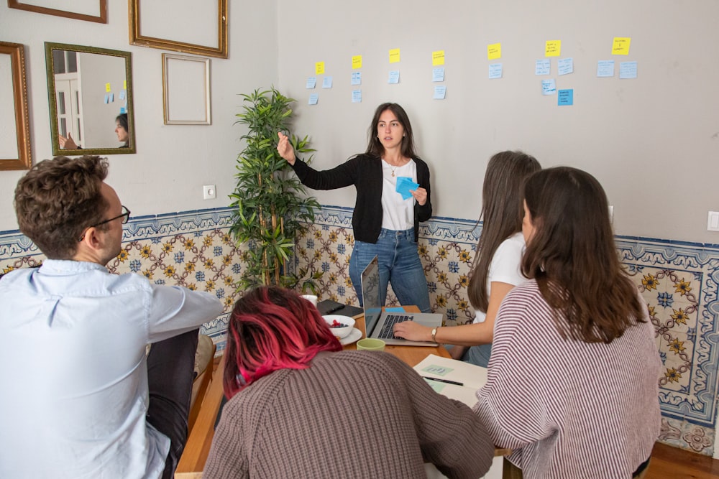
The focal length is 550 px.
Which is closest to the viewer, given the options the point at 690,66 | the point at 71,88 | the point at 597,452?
the point at 597,452

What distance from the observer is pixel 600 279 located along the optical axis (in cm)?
130

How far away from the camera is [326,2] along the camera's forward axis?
3953 millimetres

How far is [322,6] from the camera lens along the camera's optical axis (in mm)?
3986

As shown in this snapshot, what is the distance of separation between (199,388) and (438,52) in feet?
8.30

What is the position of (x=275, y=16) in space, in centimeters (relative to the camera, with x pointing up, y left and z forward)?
(175, 66, 429)

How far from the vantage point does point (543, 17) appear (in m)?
2.97

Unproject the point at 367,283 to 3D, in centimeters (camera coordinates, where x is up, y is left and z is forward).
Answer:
(-15, -3, 192)

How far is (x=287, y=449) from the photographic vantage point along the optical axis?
3.33 feet

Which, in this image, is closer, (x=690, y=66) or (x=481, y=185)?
(x=690, y=66)

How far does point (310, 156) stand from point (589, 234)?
10.3 ft

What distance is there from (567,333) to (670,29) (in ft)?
6.85

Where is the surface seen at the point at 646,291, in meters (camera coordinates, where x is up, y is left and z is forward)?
(-0.26, -1.47, 2.81)

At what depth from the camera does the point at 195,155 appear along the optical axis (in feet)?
12.8

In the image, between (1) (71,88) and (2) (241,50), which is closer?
(1) (71,88)

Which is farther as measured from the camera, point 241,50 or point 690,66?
point 241,50

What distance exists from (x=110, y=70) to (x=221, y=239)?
53.3 inches

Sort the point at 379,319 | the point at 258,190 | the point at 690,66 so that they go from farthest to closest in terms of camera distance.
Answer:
1. the point at 258,190
2. the point at 690,66
3. the point at 379,319

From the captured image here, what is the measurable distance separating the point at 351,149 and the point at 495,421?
9.52ft

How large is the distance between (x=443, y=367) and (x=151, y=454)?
2.87 ft

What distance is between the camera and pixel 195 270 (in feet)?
12.9

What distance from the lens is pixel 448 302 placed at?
3.59 meters

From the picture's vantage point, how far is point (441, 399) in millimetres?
1207
